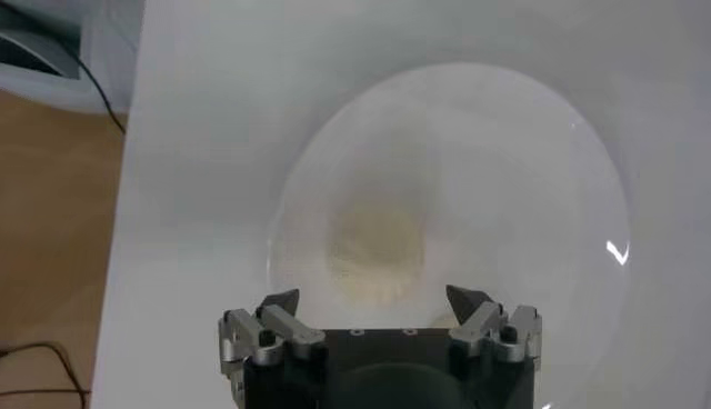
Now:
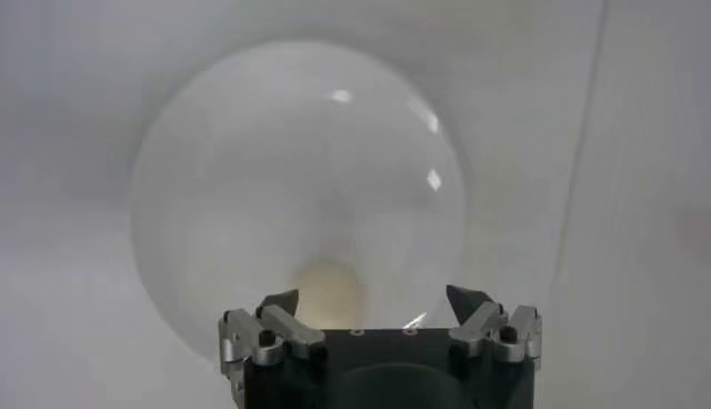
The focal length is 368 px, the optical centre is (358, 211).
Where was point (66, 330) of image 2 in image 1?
[194, 382]
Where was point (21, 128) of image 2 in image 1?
[161, 165]
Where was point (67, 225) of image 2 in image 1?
[199, 269]
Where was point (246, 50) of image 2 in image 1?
[391, 73]
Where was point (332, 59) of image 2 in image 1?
[491, 82]
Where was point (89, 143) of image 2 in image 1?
[225, 181]
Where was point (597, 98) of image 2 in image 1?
out of view
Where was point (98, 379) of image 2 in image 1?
out of view
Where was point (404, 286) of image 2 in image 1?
[550, 342]
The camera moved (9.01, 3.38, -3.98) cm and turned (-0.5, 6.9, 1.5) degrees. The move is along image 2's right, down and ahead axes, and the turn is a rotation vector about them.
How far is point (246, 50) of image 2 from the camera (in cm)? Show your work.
Match in image 1: (391, 73)
Lens distortion: small
With the camera's turn undone = (391, 73) rotated by (0.5, -6.9, -1.5) degrees = (343, 69)
Shift in x = 343 - 246 = 97 px
Pixels from centre = 343 - 358 = -15 px
Depth = (focal length * move right - pixels from centre * move ahead) / shift = (368 * 9.01 - (-15) * (-3.98)) / 97 = (3315.68 - 59.7) / 97 = 3255.98 / 97 = 33.6 cm
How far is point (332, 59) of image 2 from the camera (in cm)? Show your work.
Match in image 1: (491, 82)
Lens distortion: small
With the camera's turn undone = (491, 82) rotated by (0.5, -6.9, -1.5) degrees = (440, 80)
Shift in x = 440 - 332 = 108 px
Pixels from centre = 440 - 358 = 82 px
Depth = (focal length * move right - pixels from centre * move ahead) / shift = (368 * 9.01 - 82 * (-3.98)) / 108 = (3315.68 - (-326.36)) / 108 = 3642.04 / 108 = 33.7 cm
